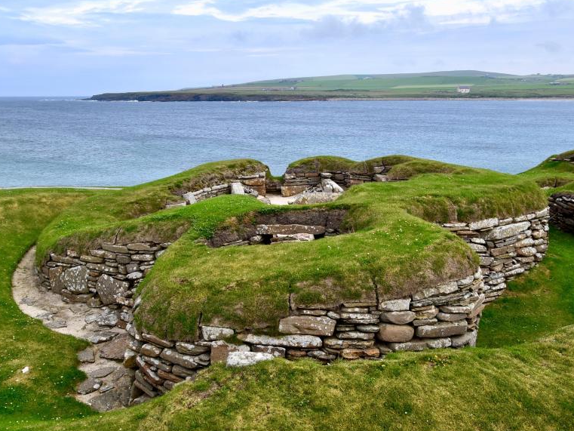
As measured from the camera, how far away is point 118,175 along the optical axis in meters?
61.6

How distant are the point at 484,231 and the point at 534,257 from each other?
284 cm

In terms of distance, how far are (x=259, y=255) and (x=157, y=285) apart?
117 inches

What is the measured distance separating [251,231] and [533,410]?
34.4 ft

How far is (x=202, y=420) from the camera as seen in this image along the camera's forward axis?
26.6 feet

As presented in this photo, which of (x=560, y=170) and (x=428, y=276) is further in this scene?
(x=560, y=170)

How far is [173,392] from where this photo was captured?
9079 millimetres

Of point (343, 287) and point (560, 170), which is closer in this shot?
point (343, 287)

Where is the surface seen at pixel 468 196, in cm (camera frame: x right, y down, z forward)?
(700, -73, 1672)

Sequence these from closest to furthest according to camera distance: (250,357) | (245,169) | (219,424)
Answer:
(219,424) → (250,357) → (245,169)

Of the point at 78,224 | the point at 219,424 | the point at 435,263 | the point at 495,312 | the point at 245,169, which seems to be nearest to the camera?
the point at 219,424

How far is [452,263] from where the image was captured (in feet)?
38.3

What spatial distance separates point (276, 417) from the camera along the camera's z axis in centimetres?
814

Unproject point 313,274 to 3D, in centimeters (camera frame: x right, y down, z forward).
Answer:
(67, 150, 1109)

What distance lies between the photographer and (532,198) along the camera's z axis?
57.0 ft

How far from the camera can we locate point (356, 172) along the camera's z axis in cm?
2946

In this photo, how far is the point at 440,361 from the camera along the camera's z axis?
9.46 m

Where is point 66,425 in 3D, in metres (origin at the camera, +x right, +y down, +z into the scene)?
(-4.40, 4.19, 8.79)

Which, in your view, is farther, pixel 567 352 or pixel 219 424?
pixel 567 352

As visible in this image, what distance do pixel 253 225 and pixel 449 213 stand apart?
290 inches

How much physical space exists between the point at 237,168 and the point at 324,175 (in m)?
6.19

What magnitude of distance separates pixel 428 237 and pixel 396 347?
12.2 feet

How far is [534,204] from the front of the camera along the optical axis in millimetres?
17322
